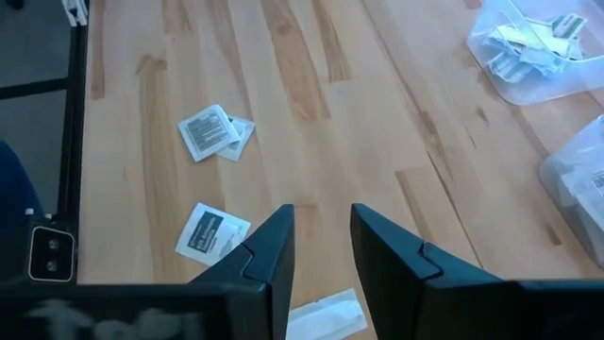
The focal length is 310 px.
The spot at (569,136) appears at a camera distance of 35 centimeters.
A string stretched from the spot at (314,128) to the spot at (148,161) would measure 18 centimeters.
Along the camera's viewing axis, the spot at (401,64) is 39 centimeters out.
